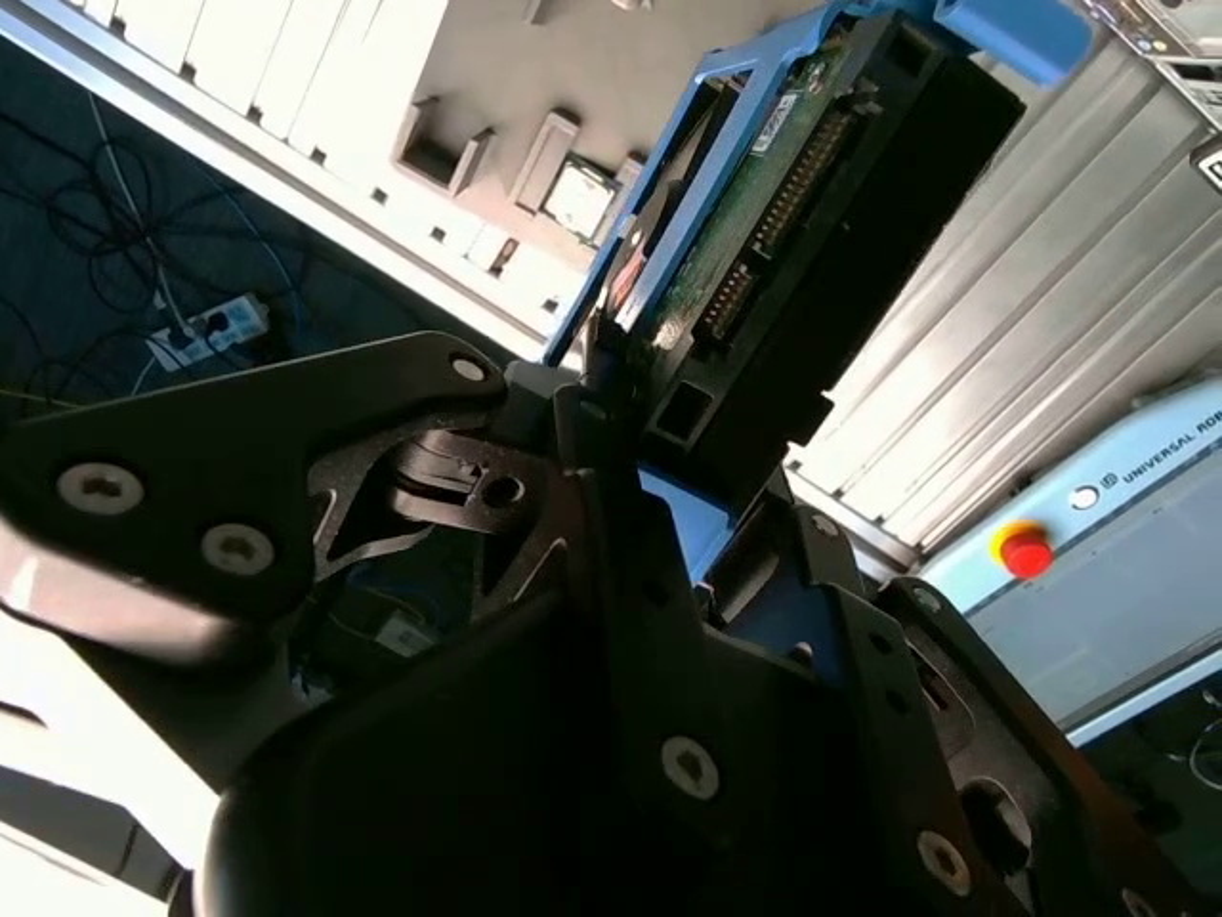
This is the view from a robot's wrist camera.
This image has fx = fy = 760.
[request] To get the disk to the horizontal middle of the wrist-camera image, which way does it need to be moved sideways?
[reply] left
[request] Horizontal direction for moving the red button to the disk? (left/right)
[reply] left
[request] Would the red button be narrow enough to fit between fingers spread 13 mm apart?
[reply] No
